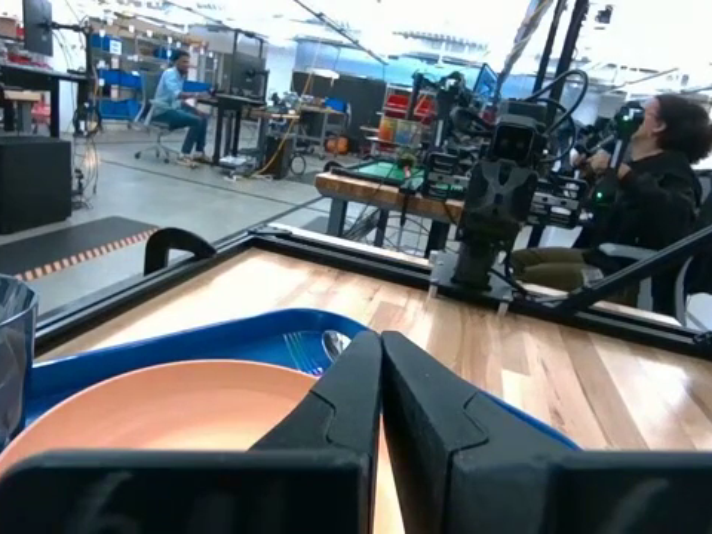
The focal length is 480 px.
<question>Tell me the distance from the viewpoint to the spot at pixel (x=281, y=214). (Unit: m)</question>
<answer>Looks like 4.22 metres.</answer>
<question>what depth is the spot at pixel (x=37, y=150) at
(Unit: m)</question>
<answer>Around 2.88 metres.</answer>
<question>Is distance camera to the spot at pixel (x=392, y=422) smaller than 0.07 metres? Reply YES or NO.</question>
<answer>NO.</answer>
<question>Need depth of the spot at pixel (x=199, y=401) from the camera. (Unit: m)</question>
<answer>Close to 0.36 metres.</answer>
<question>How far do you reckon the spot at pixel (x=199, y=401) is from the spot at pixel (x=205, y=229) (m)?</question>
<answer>The distance is about 3.35 metres.</answer>
